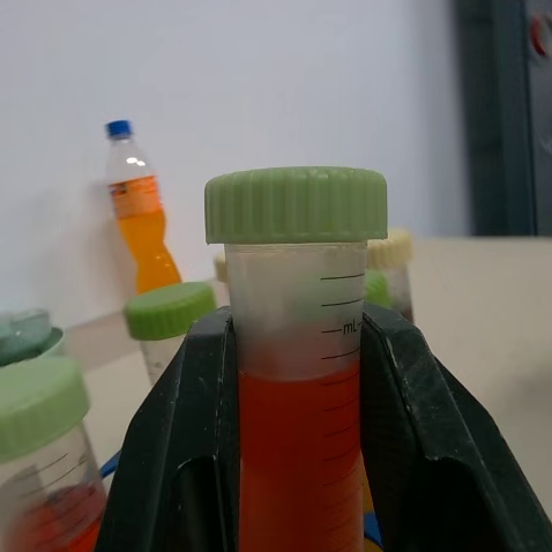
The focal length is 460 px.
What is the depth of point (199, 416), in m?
0.062
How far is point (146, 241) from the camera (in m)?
0.586
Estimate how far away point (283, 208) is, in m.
0.073
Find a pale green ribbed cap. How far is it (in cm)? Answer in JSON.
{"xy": [276, 204], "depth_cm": 7.3}
